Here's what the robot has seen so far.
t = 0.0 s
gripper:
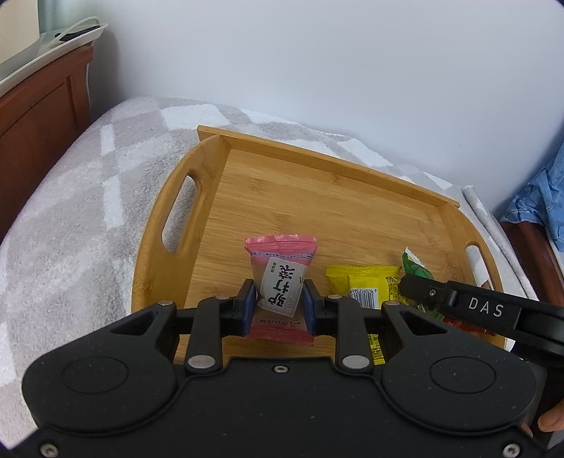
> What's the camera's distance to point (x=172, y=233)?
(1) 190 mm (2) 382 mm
(1) 190 mm
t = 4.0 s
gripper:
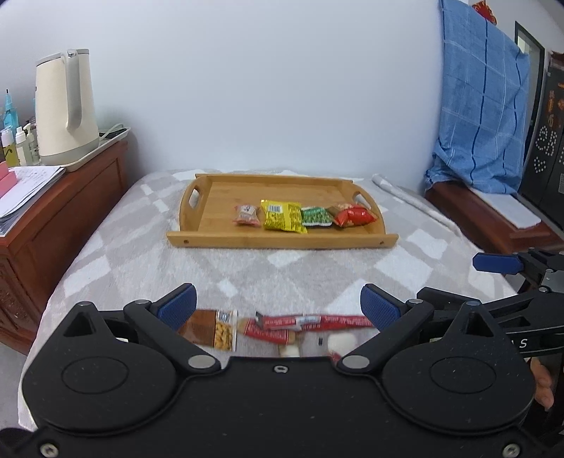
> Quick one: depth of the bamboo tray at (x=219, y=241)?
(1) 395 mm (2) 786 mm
(1) 395 mm
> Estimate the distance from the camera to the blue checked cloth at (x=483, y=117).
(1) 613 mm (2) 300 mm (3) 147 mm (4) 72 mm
(1) 613 mm
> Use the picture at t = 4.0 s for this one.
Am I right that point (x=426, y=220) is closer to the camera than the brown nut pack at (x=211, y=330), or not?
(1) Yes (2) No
(2) No
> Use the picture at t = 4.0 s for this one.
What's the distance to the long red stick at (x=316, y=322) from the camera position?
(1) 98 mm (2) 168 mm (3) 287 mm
(3) 287 mm
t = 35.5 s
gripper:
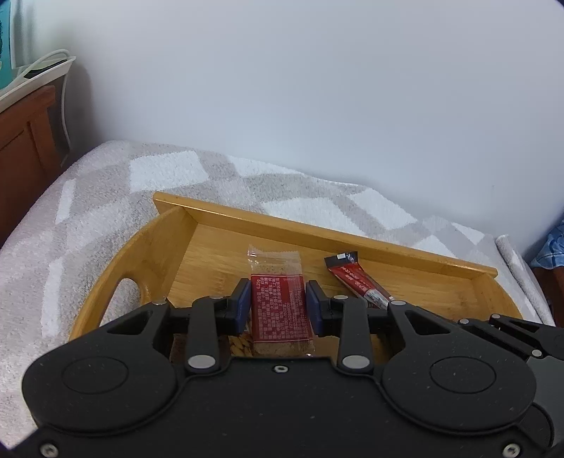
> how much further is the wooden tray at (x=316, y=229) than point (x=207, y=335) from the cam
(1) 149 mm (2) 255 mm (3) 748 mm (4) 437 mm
(1) 149 mm
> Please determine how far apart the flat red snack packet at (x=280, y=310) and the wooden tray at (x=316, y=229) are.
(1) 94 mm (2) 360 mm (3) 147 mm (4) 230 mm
(1) 94 mm
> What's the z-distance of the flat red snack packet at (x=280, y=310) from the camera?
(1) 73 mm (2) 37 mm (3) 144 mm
(3) 144 mm
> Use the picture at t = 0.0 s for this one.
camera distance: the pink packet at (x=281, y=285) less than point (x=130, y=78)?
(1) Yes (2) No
(1) Yes
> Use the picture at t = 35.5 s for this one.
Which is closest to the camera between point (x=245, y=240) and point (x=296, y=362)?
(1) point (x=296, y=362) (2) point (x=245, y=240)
(1) point (x=296, y=362)
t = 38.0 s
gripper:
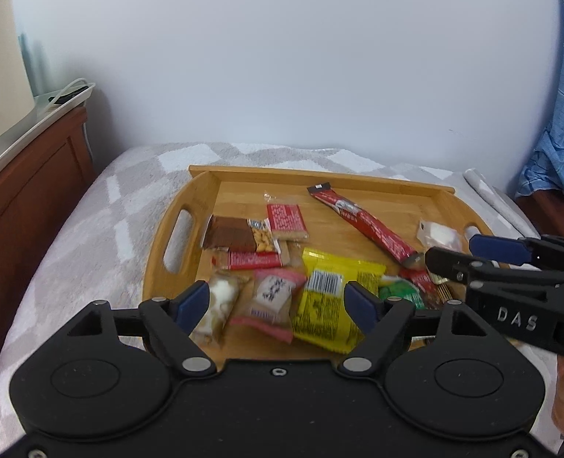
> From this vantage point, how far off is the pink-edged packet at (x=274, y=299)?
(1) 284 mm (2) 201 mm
(2) 201 mm
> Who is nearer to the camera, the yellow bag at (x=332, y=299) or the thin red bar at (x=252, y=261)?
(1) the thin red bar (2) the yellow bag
(2) the yellow bag
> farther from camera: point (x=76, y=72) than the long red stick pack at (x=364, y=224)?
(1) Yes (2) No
(1) Yes
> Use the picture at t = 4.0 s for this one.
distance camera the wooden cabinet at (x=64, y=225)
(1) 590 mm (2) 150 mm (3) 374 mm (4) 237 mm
(3) 374 mm
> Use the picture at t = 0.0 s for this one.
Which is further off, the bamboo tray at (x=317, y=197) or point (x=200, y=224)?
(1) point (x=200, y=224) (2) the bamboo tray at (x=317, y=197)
(2) the bamboo tray at (x=317, y=197)
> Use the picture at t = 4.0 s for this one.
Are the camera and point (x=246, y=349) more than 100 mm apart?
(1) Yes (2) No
(1) Yes
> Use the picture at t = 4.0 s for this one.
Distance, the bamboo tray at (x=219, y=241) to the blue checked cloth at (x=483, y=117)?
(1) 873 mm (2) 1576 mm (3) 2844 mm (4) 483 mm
(1) 873 mm
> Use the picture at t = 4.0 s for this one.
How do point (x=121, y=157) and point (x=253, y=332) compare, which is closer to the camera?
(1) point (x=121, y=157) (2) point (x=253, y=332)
(2) point (x=253, y=332)
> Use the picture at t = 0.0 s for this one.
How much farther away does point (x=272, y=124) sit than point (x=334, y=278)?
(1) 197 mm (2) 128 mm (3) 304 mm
(1) 197 mm
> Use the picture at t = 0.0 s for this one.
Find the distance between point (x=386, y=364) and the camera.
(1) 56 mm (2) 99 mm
(1) 56 mm
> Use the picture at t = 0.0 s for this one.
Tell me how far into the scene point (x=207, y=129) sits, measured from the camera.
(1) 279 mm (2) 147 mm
(1) 279 mm
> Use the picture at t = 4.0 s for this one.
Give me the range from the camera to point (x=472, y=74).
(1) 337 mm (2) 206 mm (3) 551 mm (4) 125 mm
(3) 551 mm
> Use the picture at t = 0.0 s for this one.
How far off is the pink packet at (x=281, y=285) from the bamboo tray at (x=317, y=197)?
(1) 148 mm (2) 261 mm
(1) 148 mm
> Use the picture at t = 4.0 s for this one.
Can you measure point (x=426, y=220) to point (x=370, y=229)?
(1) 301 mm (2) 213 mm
(2) 213 mm
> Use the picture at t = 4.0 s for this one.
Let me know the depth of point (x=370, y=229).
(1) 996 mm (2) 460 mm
(2) 460 mm
